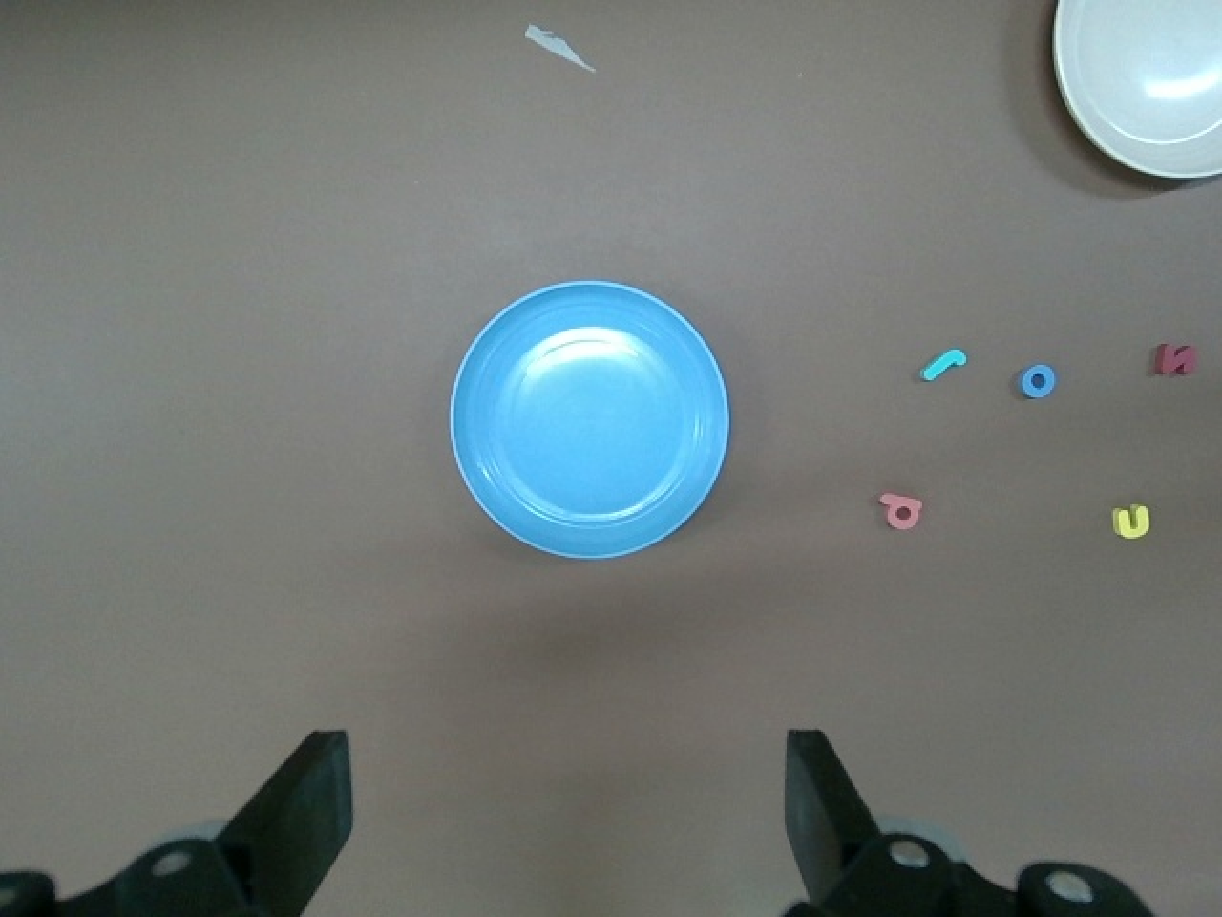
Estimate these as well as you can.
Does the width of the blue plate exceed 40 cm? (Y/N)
N
